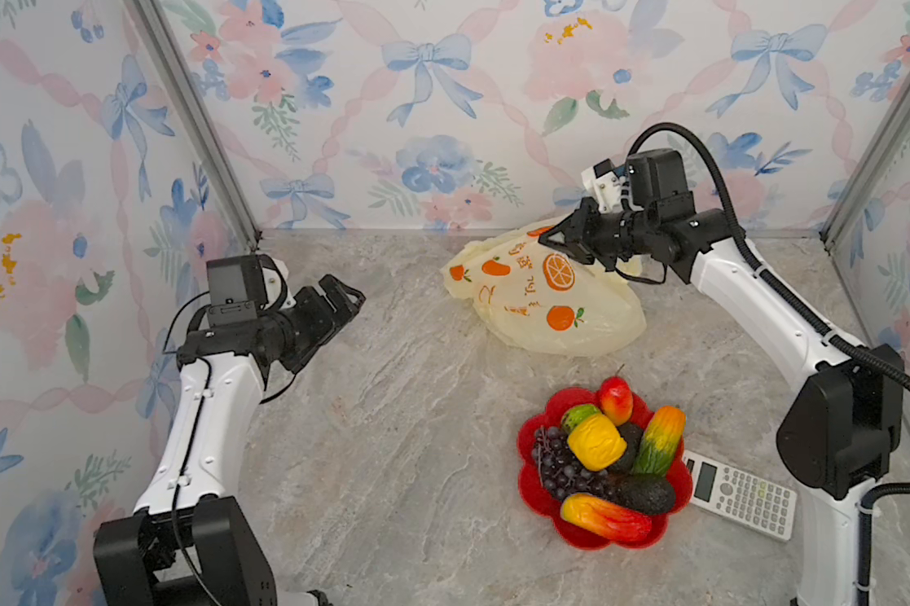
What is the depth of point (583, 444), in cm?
83.7
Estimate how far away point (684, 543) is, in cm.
85.7
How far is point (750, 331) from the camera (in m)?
0.623
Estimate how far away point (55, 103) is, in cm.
73.4
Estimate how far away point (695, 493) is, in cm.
88.7
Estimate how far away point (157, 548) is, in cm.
44.8
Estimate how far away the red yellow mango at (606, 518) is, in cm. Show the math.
Edges: (562, 503), (649, 533)
Real size ≈ 12.2 cm
Size in pixels = √((649 - 562)² + (533 - 503)²) = 92 px
Focal length ≈ 610 px
Distance from the camera = focal length · real size / size in pixels = 610 · 12.2 / 92 = 80.9 cm
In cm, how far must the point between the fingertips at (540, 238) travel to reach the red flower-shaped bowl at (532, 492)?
36.4
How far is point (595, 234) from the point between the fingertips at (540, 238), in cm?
10.7
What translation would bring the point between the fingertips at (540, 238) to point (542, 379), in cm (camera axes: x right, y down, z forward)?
1.1, 22.5, 15.4
